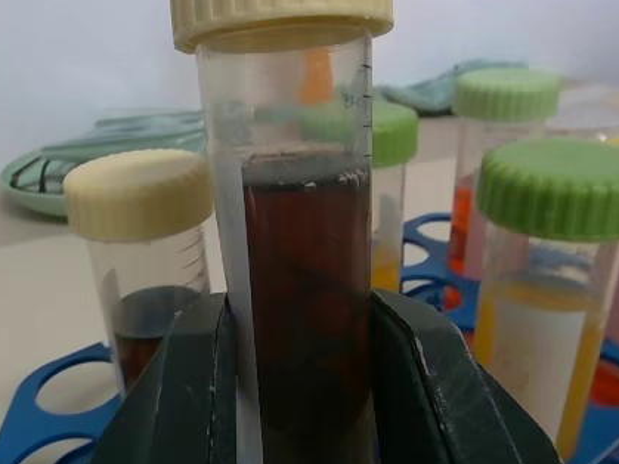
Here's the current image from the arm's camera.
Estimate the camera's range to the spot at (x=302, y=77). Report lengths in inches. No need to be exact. ~3 in
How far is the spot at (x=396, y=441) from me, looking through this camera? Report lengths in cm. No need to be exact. ~8 cm
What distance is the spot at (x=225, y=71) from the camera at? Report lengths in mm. ~82 mm
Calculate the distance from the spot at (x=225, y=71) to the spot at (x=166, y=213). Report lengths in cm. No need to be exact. ~6 cm
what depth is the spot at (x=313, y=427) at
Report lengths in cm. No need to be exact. ~9 cm
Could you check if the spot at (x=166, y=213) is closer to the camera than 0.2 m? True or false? true
